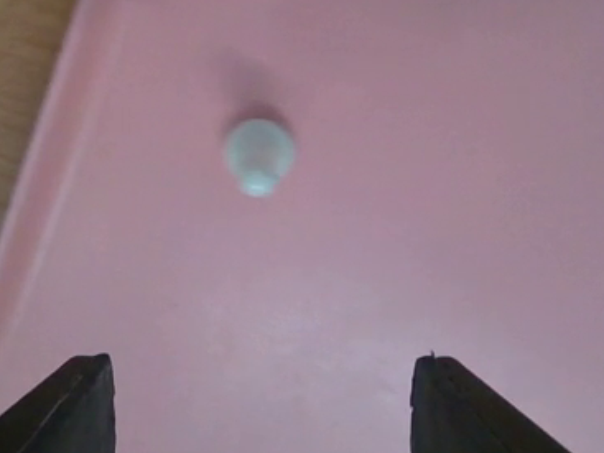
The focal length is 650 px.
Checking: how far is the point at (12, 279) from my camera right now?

Looks like 0.167 m.

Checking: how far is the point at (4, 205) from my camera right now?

Looks like 0.160 m.

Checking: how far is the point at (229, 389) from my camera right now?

Looks like 0.184 m.

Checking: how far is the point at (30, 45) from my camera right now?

Looks like 0.144 m.

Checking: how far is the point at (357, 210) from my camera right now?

Looks like 0.162 m.

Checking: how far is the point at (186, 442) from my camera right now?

Looks like 0.191 m.

